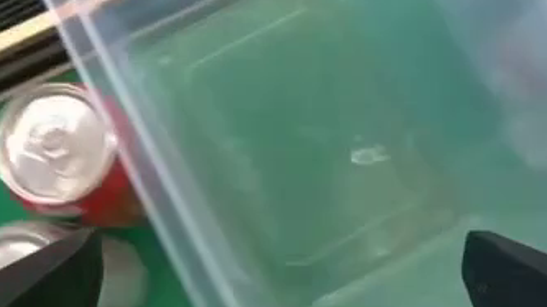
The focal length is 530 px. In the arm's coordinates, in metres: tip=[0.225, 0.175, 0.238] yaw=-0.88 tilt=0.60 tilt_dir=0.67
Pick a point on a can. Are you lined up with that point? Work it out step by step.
Can: pixel (56, 163)
Where the gripper would land if it went straight down: (251, 281)
Offset right in the image ≈ -0.094 m
Offset up in the image ≈ 0.050 m
Image right, in the arm's axes = (cos(yaw), sin(yaw)) = (cos(-0.88), sin(-0.88)) = (0.637, -0.771)
Image up, in the arm's axes = (-sin(yaw), cos(yaw)) = (0.771, 0.637)
Move = offset right × image right + offset up × image up = -0.094 × (0.637, -0.771) + 0.050 × (0.771, 0.637) = (-0.021, 0.104) m
Target = tip + move = (0.225, 0.175) + (-0.021, 0.104) = (0.204, 0.279) m
Distance to move = √((-0.021)² + 0.104²) = 0.106 m
Lined up (within 0.02 m)? 0.106 ≥ 0.02, so no
